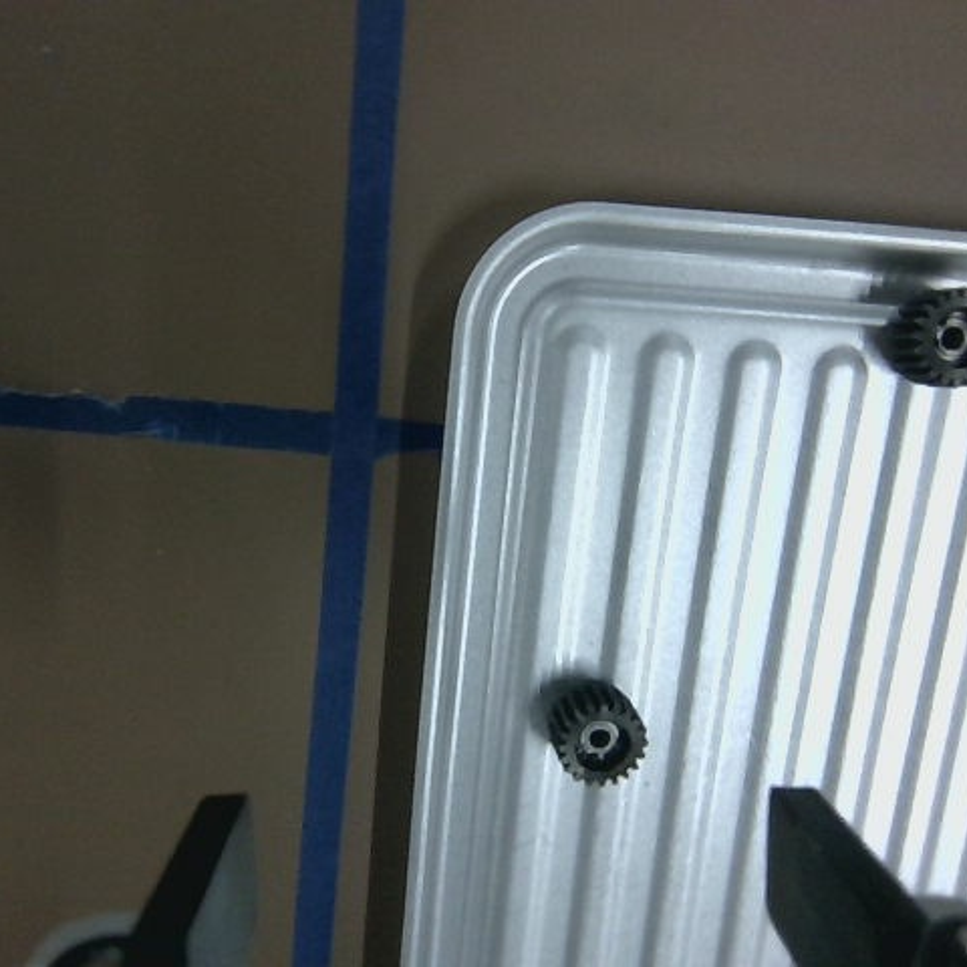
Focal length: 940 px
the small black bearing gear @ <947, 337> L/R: Right
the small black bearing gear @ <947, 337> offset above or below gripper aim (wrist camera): Up: 8.4 cm
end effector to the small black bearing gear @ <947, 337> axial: 5.7 cm
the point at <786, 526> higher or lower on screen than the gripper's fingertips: Higher
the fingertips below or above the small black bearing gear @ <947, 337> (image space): Below
